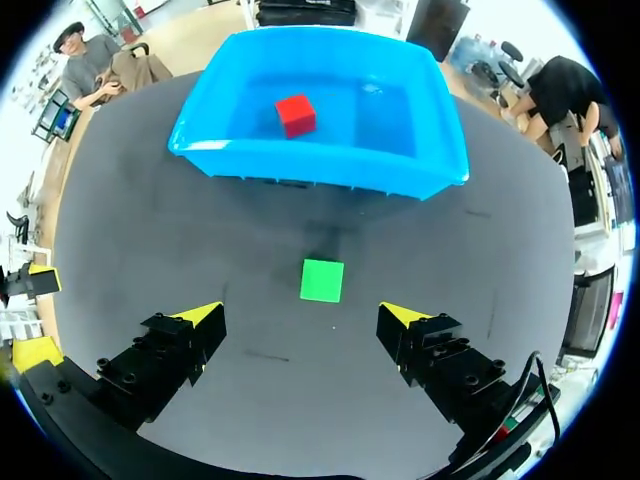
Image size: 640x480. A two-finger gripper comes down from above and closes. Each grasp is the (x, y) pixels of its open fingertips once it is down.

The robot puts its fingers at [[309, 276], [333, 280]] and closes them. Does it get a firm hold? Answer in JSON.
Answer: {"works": false, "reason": "too_narrow"}

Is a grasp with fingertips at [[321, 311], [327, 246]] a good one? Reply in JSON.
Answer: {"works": true}

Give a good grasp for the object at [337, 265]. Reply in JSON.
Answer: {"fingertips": [[290, 274], [351, 282]]}

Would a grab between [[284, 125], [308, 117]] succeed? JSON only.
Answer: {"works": false, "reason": "too_narrow"}

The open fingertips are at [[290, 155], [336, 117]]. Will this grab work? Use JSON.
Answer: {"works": false, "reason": "slips"}

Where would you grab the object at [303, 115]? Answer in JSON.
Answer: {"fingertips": [[271, 131], [320, 113]]}

